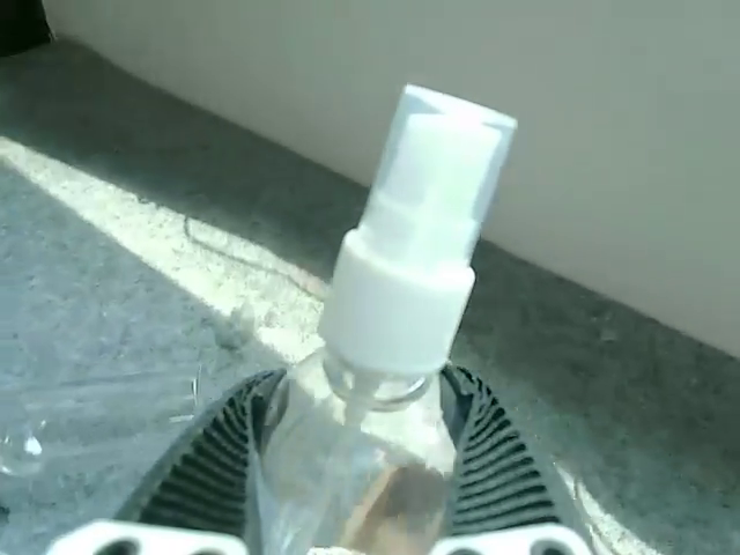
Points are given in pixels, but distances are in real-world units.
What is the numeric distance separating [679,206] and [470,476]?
0.276m

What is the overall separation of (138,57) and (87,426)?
0.372 metres

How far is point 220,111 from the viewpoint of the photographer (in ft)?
1.551

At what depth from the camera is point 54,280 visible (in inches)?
12.98

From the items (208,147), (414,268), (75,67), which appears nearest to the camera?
(414,268)

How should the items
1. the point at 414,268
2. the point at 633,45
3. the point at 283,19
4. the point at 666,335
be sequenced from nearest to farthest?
1. the point at 414,268
2. the point at 633,45
3. the point at 666,335
4. the point at 283,19

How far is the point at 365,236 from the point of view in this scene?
0.080 meters

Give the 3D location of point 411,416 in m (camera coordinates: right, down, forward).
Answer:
(0.005, 0.024, 0.091)

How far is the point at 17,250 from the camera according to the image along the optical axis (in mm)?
344

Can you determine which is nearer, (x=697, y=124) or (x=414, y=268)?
(x=414, y=268)

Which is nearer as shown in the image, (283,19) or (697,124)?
(697,124)

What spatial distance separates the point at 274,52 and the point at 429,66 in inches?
5.29

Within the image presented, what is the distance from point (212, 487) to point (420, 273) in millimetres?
48

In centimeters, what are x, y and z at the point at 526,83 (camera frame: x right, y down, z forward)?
(8.5, -11.5, 31.0)

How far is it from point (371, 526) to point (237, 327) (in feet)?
0.790

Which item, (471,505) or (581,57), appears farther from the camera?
(581,57)

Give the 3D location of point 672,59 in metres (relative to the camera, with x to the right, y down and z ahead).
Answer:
(0.145, -0.110, 0.262)

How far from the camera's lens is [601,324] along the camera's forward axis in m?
0.344

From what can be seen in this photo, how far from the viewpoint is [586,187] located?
1.071 ft

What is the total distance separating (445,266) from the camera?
0.078 meters

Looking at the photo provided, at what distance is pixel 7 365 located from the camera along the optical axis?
28.6 cm

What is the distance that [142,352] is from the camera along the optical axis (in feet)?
0.983

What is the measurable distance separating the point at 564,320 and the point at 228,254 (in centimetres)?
23.0
